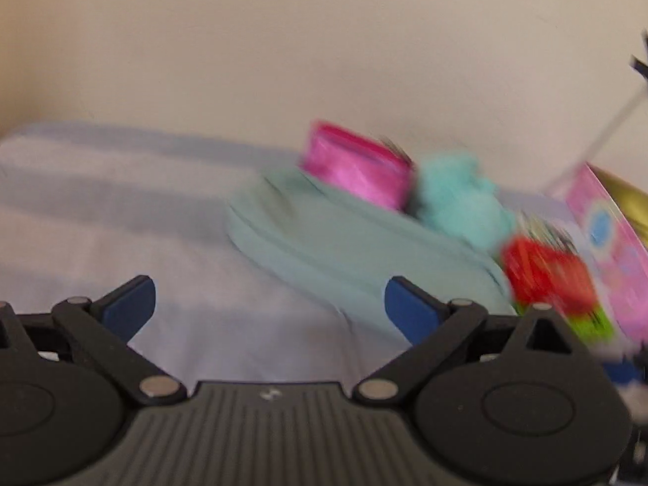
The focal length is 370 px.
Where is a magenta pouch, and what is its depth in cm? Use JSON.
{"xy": [356, 164], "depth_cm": 30.5}
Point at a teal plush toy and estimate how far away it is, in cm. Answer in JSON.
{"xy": [458, 202], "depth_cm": 28.8}
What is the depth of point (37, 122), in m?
0.38
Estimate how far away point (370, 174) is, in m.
0.30
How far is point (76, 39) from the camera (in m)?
0.33
